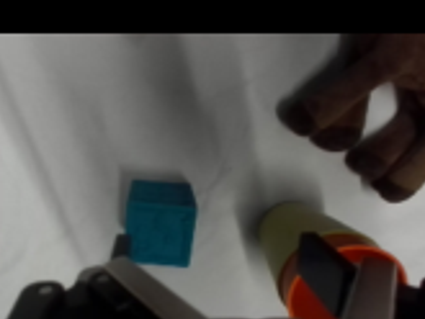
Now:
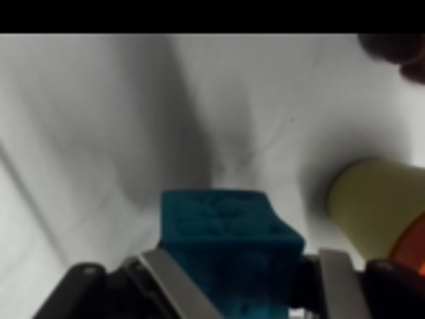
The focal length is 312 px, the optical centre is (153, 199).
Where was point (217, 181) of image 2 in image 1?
hidden
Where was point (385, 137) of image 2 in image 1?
[302, 186]
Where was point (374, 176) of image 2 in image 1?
[287, 216]
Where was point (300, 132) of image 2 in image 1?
[236, 178]
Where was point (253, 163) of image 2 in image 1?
[201, 198]
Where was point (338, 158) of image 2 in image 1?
[267, 199]
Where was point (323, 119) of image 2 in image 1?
[253, 169]
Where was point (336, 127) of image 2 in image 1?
[264, 176]
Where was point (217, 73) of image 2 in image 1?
[173, 131]
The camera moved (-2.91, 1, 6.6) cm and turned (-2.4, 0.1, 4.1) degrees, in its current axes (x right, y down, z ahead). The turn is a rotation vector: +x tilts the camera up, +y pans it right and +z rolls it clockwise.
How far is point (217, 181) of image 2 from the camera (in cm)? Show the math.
Same point in image 1: hidden, so can't triangulate
Depth: about 23.0 cm
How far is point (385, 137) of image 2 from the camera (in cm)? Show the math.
Same point in image 1: (302, 186)
Lens distortion: small
Without the rotation = (302, 186) rotated by (2.4, -0.1, -4.1) degrees = (300, 162)
Shift in x = 300 - 385 = -85 px
Pixels from centre = 300 - 153 = 147 px
Depth = (focal length * move right - pixels from centre * move ahead) / shift = (312 * (-2.91) - 147 * 6.6) / (-85) = (-907.92 - 970.2) / (-85) = -1878.12 / (-85) = 22.1 cm
